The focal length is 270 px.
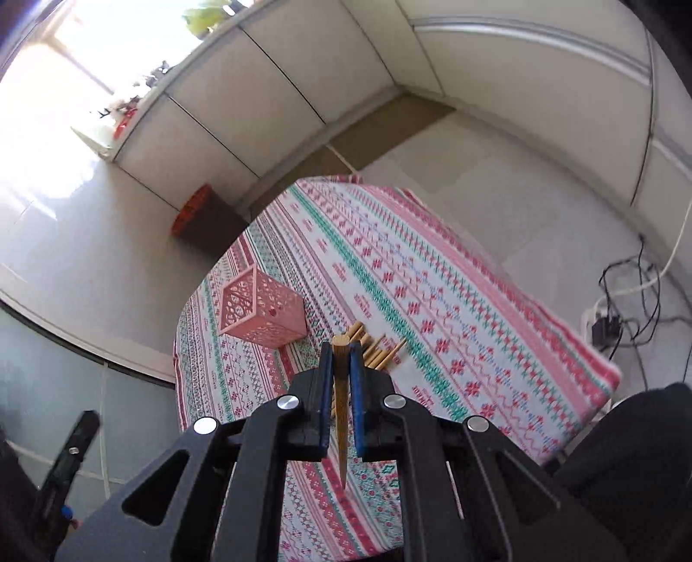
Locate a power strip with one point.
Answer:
(614, 320)

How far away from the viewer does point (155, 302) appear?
0.73m

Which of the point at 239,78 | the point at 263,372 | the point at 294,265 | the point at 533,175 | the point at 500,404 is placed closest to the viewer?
the point at 500,404

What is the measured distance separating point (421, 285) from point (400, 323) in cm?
5.1

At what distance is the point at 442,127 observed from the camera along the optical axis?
80.4cm

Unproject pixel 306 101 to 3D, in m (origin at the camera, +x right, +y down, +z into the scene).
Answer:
(-0.154, -0.805, 0.957)

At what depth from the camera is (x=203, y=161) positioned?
0.99 metres

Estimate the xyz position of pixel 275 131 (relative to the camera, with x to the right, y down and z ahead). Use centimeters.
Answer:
(-29.4, -69.0, 102.0)

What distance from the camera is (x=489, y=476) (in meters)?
0.05

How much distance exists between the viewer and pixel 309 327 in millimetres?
374

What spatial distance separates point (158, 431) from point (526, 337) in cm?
67.0

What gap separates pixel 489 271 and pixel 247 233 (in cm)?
49.6

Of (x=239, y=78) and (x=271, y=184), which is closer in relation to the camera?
(x=239, y=78)

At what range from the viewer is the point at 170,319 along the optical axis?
2.467 feet

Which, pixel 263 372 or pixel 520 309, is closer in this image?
pixel 520 309

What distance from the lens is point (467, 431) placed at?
6.4 centimetres

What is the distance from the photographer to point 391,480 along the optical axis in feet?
0.72

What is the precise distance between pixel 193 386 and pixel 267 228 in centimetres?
37.3
